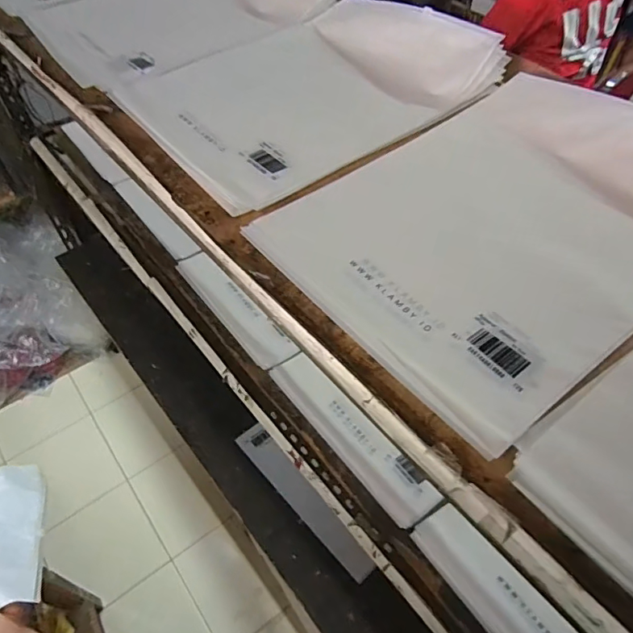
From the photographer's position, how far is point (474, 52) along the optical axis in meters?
0.607

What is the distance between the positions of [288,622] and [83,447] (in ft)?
2.767

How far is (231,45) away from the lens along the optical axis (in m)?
0.717

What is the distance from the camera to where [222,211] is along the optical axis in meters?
0.496

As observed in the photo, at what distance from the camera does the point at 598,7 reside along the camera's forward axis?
1506 mm

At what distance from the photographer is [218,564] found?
4.261ft

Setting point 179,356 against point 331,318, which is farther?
point 179,356

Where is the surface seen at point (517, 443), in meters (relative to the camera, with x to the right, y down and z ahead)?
(0.140, 0.090, 0.341)

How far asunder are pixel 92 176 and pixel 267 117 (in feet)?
2.186

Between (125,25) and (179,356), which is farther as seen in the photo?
(179,356)

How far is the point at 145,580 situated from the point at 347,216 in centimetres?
125.7

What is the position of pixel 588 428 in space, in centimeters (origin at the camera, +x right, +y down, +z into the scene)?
(19.2, 8.0, 34.9)

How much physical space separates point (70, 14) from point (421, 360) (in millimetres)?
783

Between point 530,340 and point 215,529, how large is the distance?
3.990 ft

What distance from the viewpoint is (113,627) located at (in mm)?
1221

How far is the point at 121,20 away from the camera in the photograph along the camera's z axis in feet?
2.453

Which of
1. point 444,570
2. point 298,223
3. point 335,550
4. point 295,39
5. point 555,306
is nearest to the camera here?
point 555,306

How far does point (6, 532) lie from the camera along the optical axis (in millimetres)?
498

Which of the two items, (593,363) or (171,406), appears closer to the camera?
(593,363)

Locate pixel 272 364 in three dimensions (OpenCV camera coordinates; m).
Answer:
(-0.070, 0.078, 0.769)

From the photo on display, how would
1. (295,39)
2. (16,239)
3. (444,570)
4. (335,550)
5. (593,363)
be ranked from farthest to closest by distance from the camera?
(16,239), (335,550), (295,39), (444,570), (593,363)

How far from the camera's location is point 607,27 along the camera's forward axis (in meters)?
1.553

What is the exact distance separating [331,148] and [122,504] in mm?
1307
